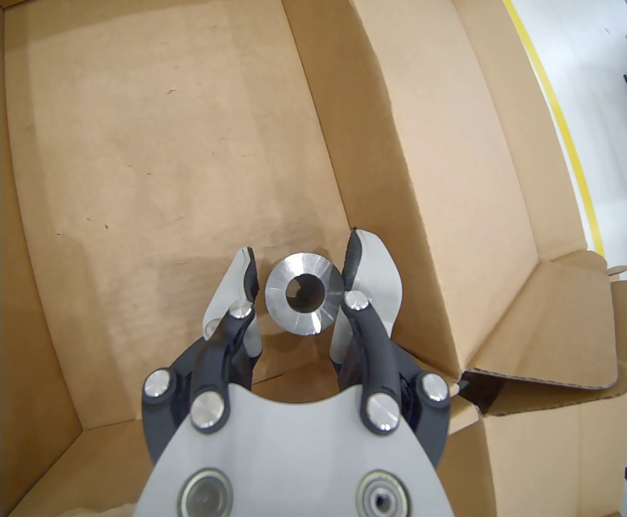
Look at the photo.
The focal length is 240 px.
<question>The cardboard box located at x=146, y=146 is how far from the camera? Round it.</question>
<answer>15 cm</answer>
<question>The spot at pixel x=403, y=221 is how far from the camera? Round it.</question>
<answer>12 cm</answer>
<question>The spot at pixel x=195, y=35 is how far from the camera? Round it.</question>
<answer>16 cm</answer>
<question>The spot at pixel x=503, y=270 is how far from the camera? Round it.</question>
<answer>14 cm</answer>
<question>The spot at pixel x=289, y=395 is how far from the camera? Round it.</question>
<answer>13 cm</answer>
<question>The spot at pixel x=375, y=44 is how far from the camera? Round it.</question>
<answer>11 cm</answer>
